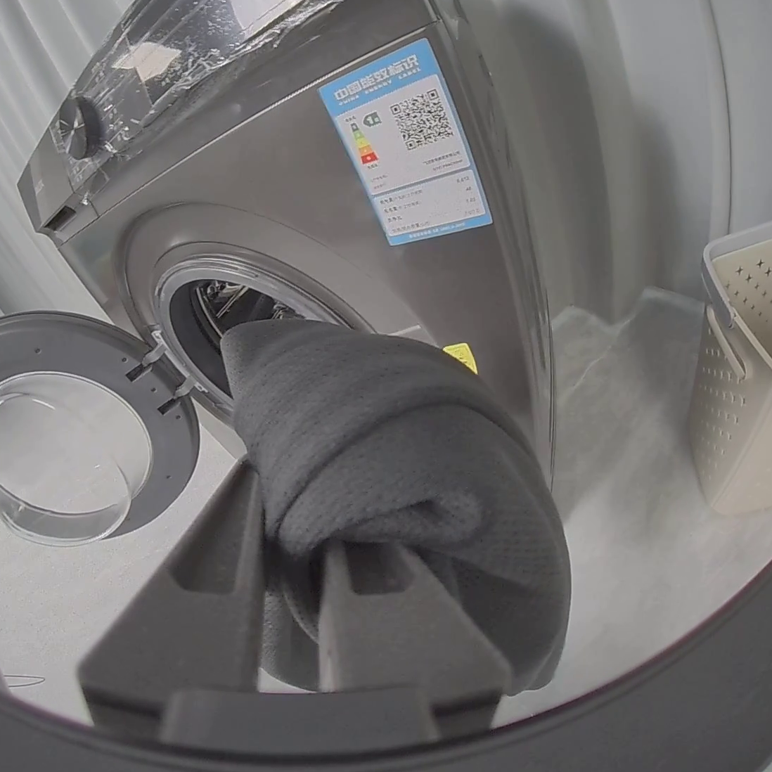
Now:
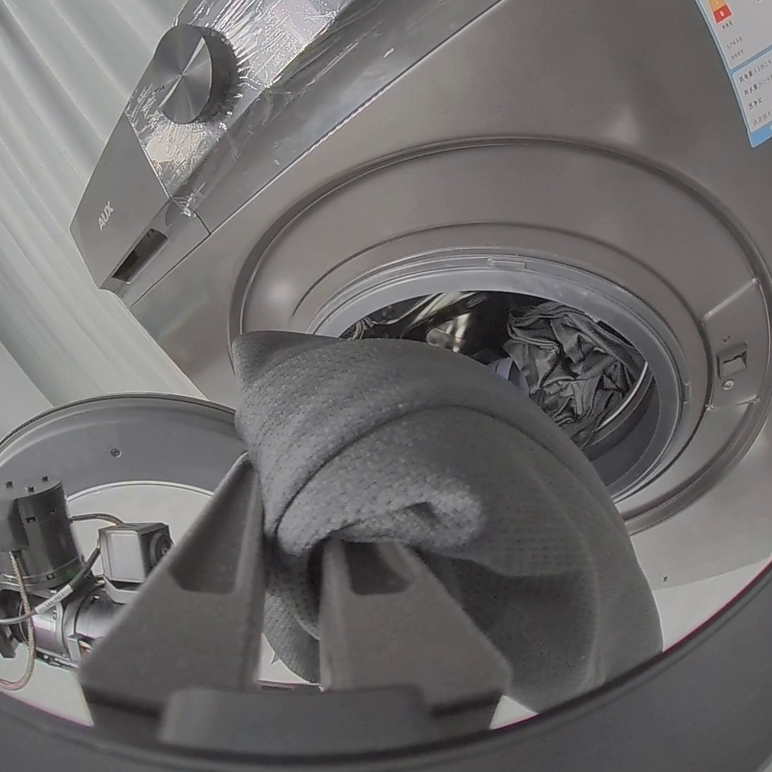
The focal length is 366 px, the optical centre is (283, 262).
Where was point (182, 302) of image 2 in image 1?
[88, 252]
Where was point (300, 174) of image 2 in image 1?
[140, 197]
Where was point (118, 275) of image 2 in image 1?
[48, 226]
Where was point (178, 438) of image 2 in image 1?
[79, 345]
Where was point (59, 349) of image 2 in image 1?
[11, 259]
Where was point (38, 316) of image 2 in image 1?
out of view
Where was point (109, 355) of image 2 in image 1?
[57, 270]
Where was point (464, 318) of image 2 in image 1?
hidden
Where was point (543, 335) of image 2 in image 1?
hidden
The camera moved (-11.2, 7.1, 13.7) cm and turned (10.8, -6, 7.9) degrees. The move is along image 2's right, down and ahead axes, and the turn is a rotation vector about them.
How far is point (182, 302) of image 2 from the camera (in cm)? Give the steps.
Same point in image 1: (88, 252)
Lens distortion: too large to triangulate
Depth ≈ 34.2 cm
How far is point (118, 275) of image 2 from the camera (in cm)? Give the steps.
Same point in image 1: (48, 226)
Lens distortion: too large to triangulate
Depth ≈ 37.2 cm
